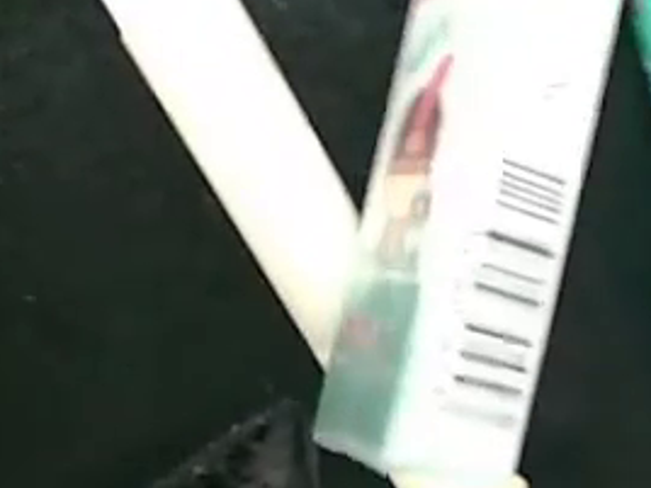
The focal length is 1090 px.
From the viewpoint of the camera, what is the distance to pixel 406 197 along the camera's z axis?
0.365ft

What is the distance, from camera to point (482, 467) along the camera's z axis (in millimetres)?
107

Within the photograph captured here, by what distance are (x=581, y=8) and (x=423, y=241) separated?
27 mm

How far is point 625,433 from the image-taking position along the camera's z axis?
131 millimetres

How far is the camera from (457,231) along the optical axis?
10.4cm

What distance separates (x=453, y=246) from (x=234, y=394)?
3.5cm

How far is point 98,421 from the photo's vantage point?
0.408 ft

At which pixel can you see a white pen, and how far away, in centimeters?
(219, 88), 11.7 centimeters

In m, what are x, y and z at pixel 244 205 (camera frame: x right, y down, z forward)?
(-0.009, -0.004, 0.120)

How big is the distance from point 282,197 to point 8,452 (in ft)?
0.136

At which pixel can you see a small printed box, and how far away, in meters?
[474, 188], 0.104 meters

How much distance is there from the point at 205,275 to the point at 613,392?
5.1 cm

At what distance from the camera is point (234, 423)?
12.6 centimetres

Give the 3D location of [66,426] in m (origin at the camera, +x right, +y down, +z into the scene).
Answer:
(-0.028, 0.020, 0.124)

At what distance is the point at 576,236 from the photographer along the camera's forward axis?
4.96 inches

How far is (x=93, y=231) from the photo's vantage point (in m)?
0.121
